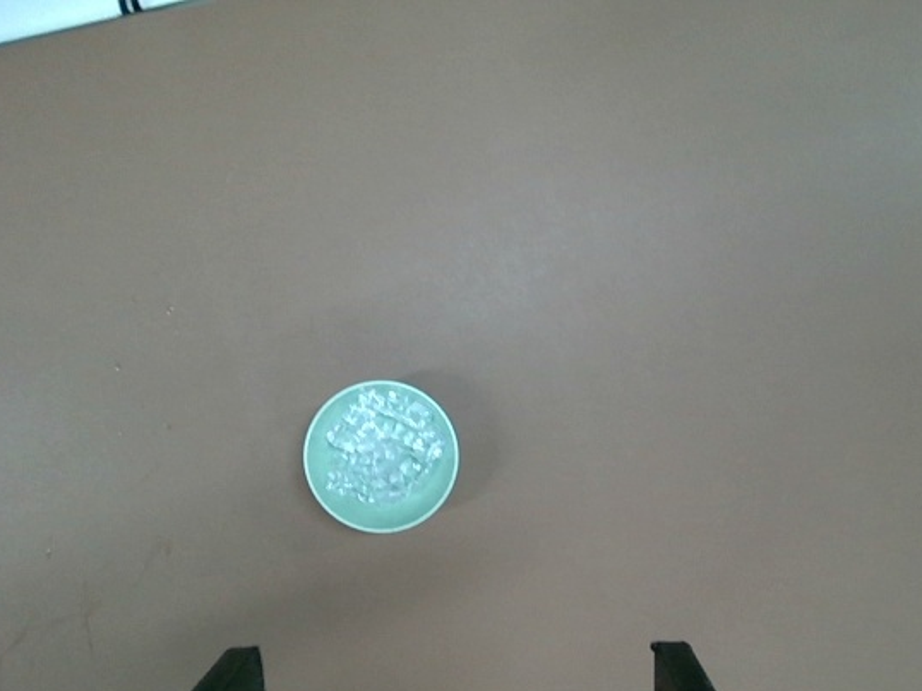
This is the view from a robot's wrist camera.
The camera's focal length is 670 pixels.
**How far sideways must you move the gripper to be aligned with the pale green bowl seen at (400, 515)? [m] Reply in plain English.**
The side-to-side move that centers the gripper on the pale green bowl is 0.08 m left.

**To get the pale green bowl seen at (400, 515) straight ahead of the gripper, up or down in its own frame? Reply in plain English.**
To aim directly at the pale green bowl seen at (400, 515), the end effector must shift, in its own frame, down.

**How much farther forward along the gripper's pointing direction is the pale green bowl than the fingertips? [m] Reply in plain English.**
In the gripper's forward direction, the gap from the tips to the pale green bowl measures 0.43 m.

